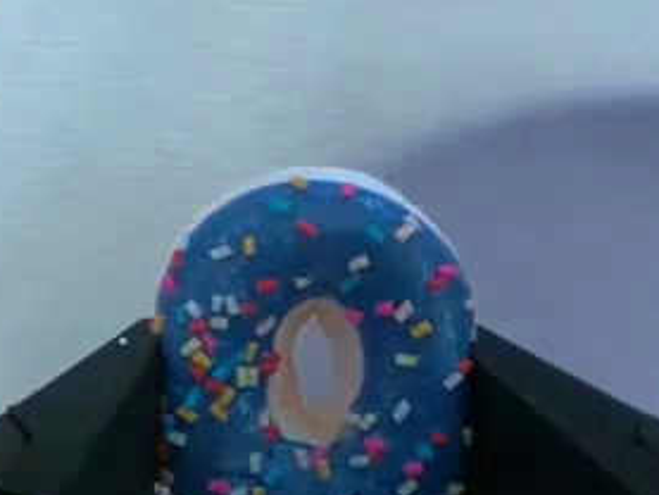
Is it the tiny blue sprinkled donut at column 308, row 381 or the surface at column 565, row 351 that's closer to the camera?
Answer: The tiny blue sprinkled donut at column 308, row 381.
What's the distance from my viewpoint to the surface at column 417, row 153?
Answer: About 5.9 inches.
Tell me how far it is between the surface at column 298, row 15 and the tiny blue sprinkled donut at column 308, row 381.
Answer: About 3.2 inches.
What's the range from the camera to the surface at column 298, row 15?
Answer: About 5.7 inches.
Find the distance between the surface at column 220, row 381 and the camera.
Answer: About 3.5 inches.
